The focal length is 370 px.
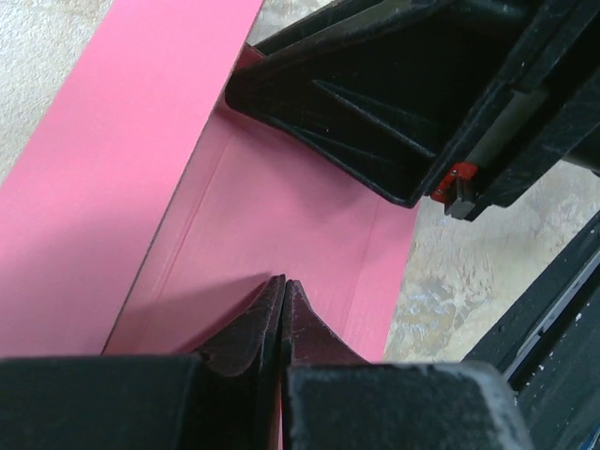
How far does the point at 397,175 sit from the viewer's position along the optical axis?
0.131 meters

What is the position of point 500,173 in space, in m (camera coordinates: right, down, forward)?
(0.057, -0.016, 0.106)

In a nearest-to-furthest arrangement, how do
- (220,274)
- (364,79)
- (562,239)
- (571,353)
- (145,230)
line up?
(145,230), (364,79), (220,274), (571,353), (562,239)

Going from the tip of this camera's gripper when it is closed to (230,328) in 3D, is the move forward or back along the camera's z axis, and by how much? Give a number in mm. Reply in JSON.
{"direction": "back", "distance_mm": 56}

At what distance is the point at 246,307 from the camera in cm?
14.3

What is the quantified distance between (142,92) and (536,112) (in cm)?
10.5

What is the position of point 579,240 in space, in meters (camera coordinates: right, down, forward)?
(0.209, 0.009, 0.275)

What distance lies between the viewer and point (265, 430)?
0.230 feet

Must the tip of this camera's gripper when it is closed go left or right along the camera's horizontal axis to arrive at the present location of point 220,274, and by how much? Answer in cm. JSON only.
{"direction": "left", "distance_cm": 2.4}

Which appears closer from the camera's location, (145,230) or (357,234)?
(145,230)

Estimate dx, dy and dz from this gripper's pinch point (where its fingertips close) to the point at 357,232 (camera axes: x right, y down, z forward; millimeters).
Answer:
(33, -22, 26)

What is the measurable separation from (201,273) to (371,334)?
3.29 inches

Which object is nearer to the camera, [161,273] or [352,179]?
[161,273]

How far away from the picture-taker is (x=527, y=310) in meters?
0.241

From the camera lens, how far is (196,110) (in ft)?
0.329

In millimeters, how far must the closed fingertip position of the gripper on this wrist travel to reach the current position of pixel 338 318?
31

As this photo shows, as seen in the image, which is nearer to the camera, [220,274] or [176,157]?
[176,157]

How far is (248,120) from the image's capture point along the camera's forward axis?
0.154m

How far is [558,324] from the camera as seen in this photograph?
0.248m

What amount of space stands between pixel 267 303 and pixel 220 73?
0.226 ft

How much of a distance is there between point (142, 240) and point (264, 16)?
0.428 ft

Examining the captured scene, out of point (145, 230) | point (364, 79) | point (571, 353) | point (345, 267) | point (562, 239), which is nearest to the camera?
point (145, 230)

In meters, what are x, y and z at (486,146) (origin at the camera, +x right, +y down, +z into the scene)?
(0.053, -0.024, 0.108)

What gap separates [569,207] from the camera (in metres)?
0.272

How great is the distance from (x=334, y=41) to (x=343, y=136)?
0.034 m

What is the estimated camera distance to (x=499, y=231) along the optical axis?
229 mm
